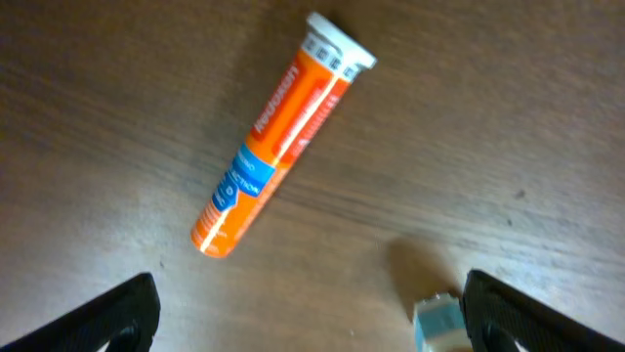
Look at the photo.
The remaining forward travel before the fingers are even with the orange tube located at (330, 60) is 0.07m.
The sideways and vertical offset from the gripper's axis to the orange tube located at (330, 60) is 0.01m right and 0.06m up.
